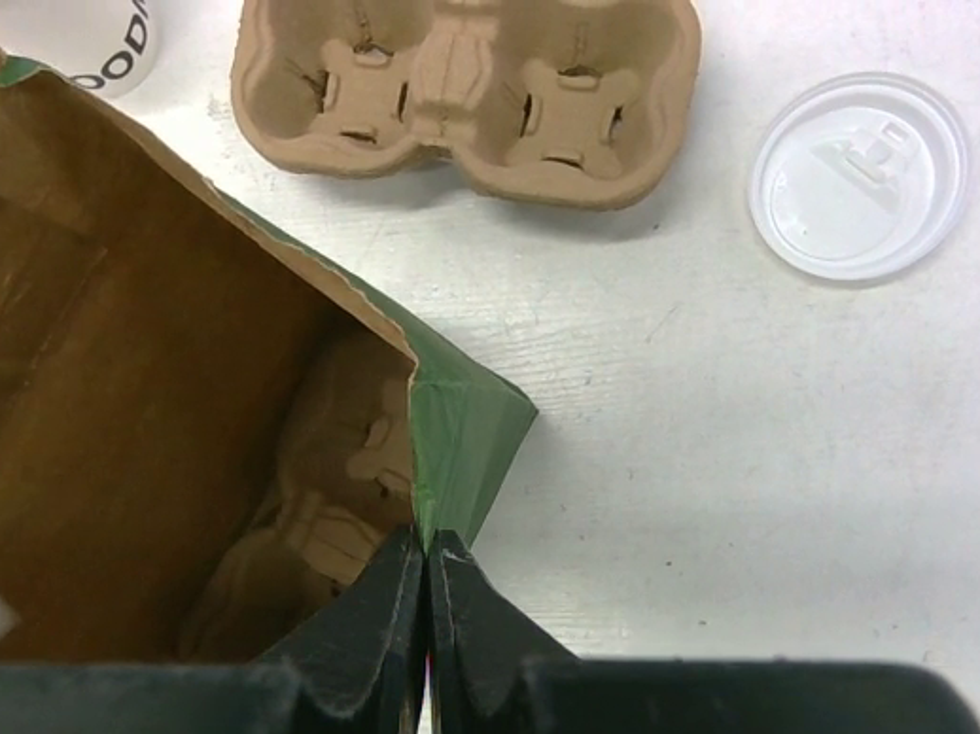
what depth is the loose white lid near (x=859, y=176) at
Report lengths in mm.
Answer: roughly 346 millimeters
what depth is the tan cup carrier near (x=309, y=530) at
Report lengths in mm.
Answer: roughly 354 millimeters
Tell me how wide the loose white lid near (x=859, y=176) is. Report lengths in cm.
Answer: roughly 9.5 centimeters
